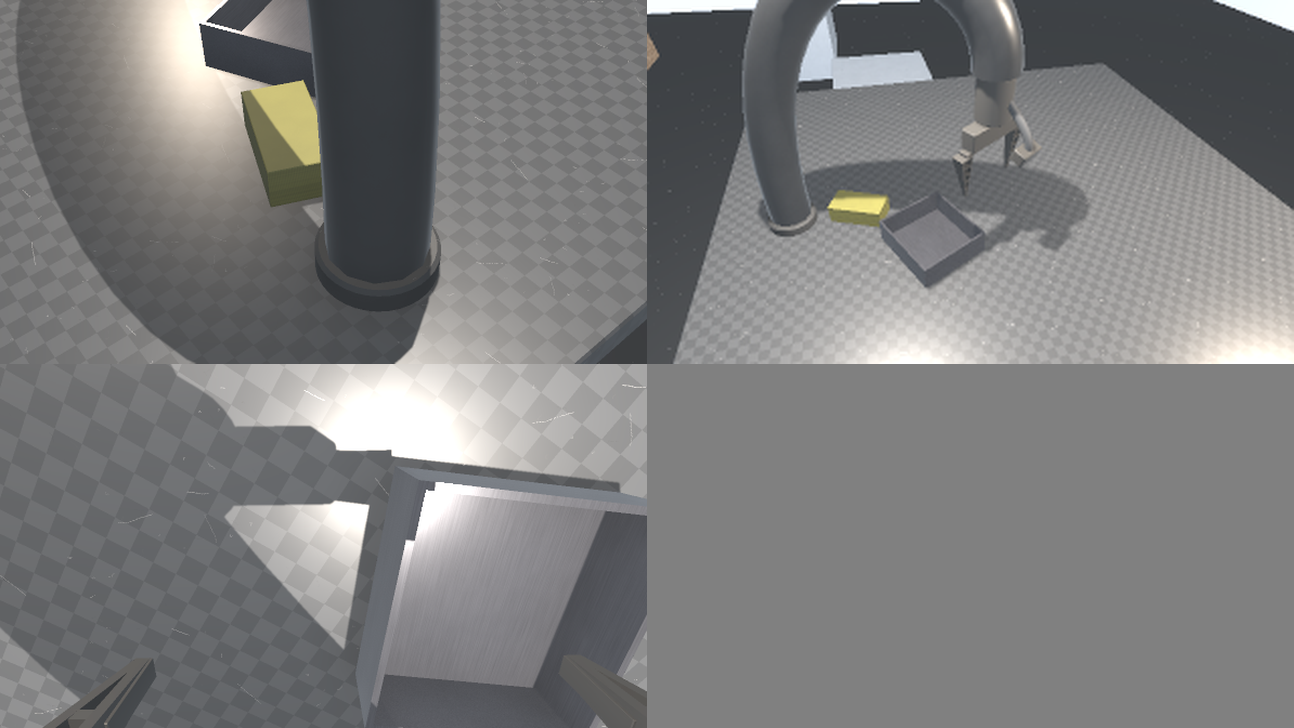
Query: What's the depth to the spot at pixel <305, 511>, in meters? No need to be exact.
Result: 0.21 metres
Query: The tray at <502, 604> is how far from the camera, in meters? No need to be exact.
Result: 0.23 metres
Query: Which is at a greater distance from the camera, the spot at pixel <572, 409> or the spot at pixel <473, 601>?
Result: the spot at pixel <473, 601>
